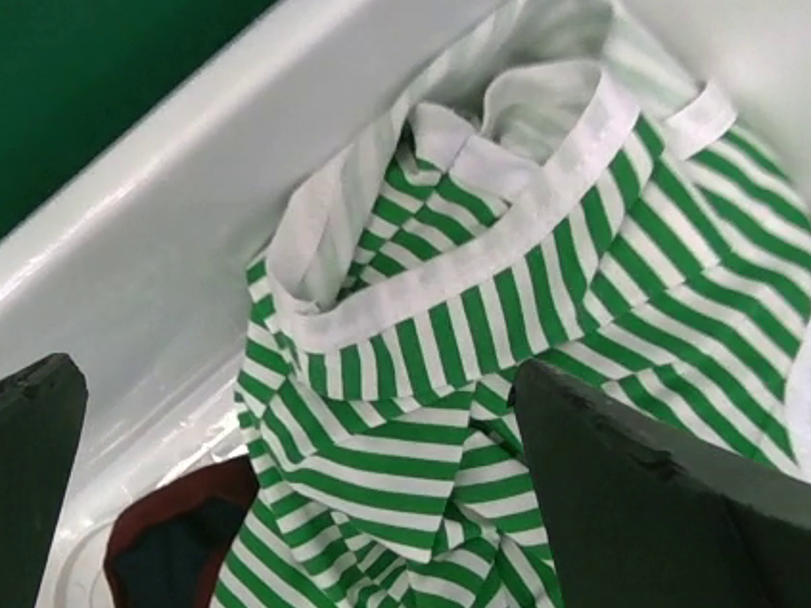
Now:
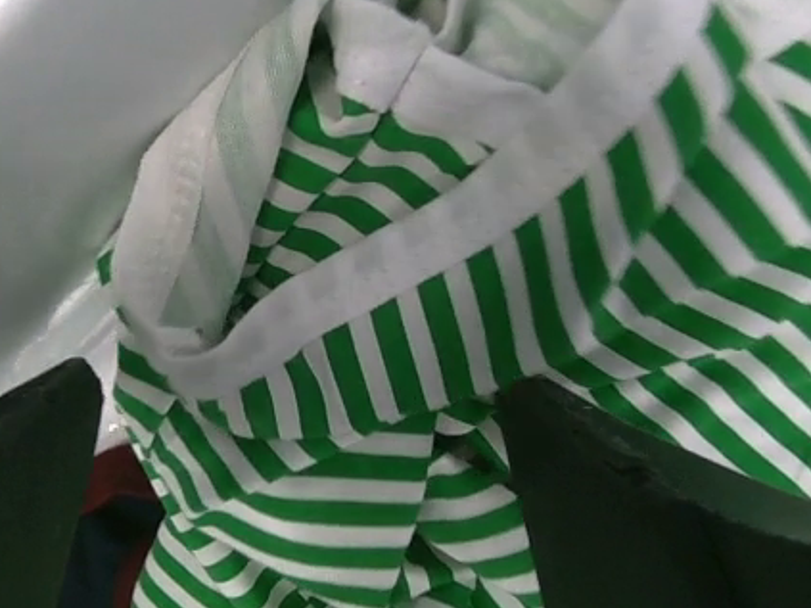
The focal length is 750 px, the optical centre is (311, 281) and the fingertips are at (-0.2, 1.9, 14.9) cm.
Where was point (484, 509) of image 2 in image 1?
[504, 475]
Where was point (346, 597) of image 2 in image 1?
[399, 538]
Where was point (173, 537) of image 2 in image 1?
[258, 519]
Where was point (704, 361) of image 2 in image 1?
[664, 372]
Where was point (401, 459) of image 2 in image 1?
[445, 428]
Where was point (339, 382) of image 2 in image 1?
[405, 359]
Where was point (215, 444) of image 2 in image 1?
[312, 407]
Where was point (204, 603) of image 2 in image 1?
[278, 574]
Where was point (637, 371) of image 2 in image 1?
[618, 371]
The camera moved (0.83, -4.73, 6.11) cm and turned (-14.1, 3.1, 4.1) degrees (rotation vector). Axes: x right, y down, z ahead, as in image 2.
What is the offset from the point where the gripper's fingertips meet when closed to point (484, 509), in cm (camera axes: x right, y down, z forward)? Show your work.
Same point in image 1: (504, 475)
Lens distortion: small
With the camera's turn undone = (504, 475) rotated by (14.1, -3.1, -4.1) degrees = (462, 273)
Shift in y = 273 − 509 = -236 px
Pixels from centre = 273 − 281 = -8 px
Depth = (focal length × move down − pixels from centre × move ahead) ÷ shift = (750 × (-4.73) − (-8) × 6.11) ÷ (-236) = (-3547.5 − (-48.88)) ÷ (-236) = -3498.62 ÷ (-236) = 14.8 cm
Right of the camera = (x − centre x) × depth ÷ focal length = (484 − 311) × 14.8 ÷ 750 = 3.4 cm
Down from the camera = (y − centre y) × depth ÷ focal length = (509 − 281) × 14.8 ÷ 750 = 4.5 cm
From the fingertips = (right, down, depth) − fingertips = (3.4, 4.5, 14.8) − (-0.2, 1.9, 14.9) = (3.6, 2.6, -0.1) cm
Would the fingertips close on that exact spot? maybe
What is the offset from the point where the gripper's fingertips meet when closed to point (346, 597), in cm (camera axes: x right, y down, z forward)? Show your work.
Same point in image 1: (399, 538)
Lens distortion: small
With the camera's turn undone = (399, 538) rotated by (14.1, -3.1, -4.1) degrees = (365, 338)
Shift in y = 338 − 597 = -259 px
Pixels from centre = 338 − 281 = 57 px
Depth = (focal length × move down − pixels from centre × move ahead) ÷ shift = (750 × (-4.73) − 57 × 6.11) ÷ (-259) = (-3547.5 − 348.27) ÷ (-259) = -3895.77 ÷ (-259) = 15.0 cm
Right of the camera = (x − centre x) × depth ÷ focal length = (346 − 311) × 15.0 ÷ 750 = 0.7 cm
Down from the camera = (y − centre y) × depth ÷ focal length = (597 − 281) × 15.0 ÷ 750 = 6.3 cm
From the fingertips = (right, down, depth) − fingertips = (0.7, 6.3, 15.0) − (-0.2, 1.9, 14.9) = (0.9, 4.4, 0.1) cm
Would the fingertips close on that exact spot? no
